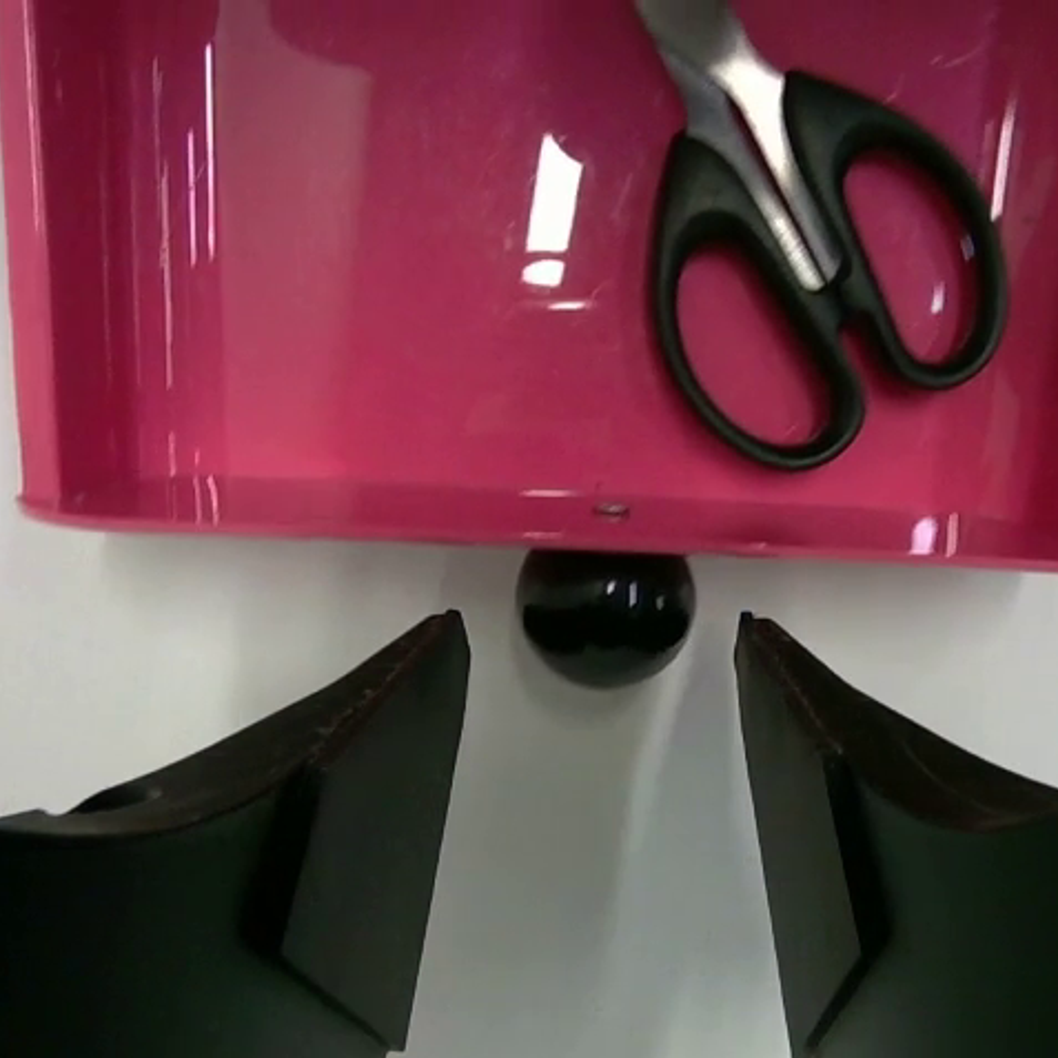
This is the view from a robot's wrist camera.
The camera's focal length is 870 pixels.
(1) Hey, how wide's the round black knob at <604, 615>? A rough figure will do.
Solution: A gripper closing on the round black knob at <604, 615> needs an opening of about 1 inch.
